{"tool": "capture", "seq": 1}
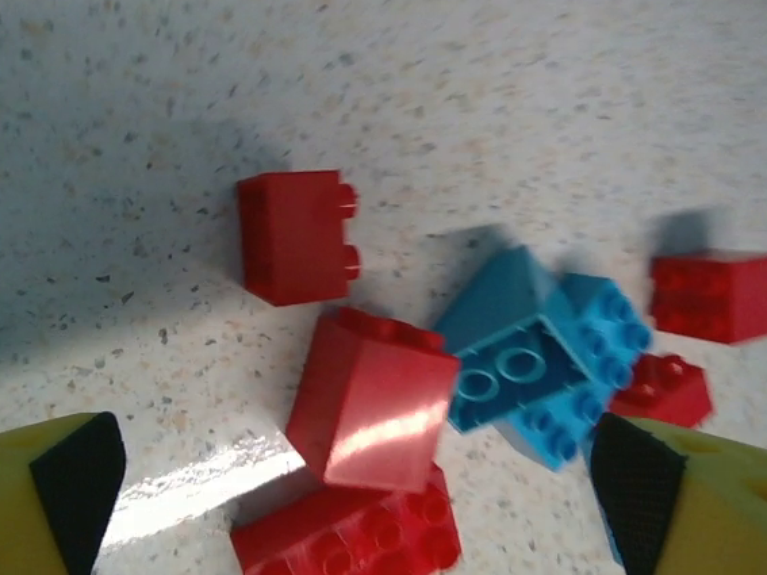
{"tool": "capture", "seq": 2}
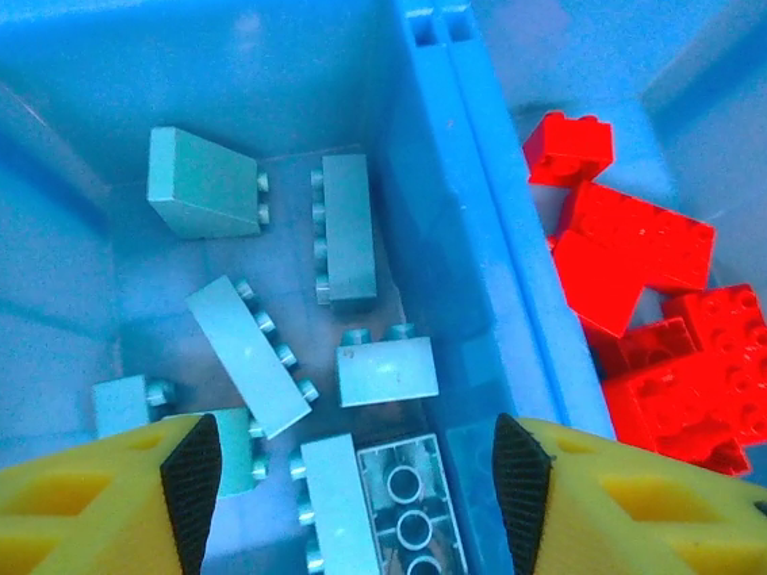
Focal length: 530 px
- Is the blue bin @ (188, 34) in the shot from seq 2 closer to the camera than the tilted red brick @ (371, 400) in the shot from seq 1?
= no
